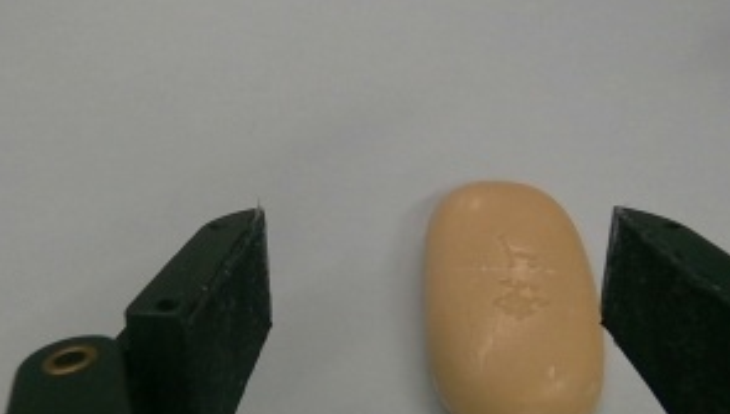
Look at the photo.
[request] Which one is more in the foreground, the surface at column 322, row 78 or the soap bar at column 513, row 303? Format: JSON
[reply] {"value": "soap bar at column 513, row 303"}
[request] What depth does the camera see the surface at column 164, row 383 at? [centimeters] Format: JSON
[reply] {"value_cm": 6.8}
[request] Give me the depth of the surface at column 189, row 378. [centimeters] Format: JSON
[reply] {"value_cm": 6.7}
[request] Along the viewing direction, how far away is the surface at column 481, row 45? [centimeters] Format: JSON
[reply] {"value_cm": 27.3}
[request] What's the range from the camera to the surface at column 11, row 142? [centimeters] Format: JSON
[reply] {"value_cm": 23.1}
[request] distance camera the surface at column 666, row 137
[centimeters] Format: JSON
[reply] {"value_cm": 23.9}
[request] Can you estimate how far the soap bar at column 513, row 303 is from the surface at column 481, row 45? [centimeters] Format: JSON
[reply] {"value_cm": 15.7}
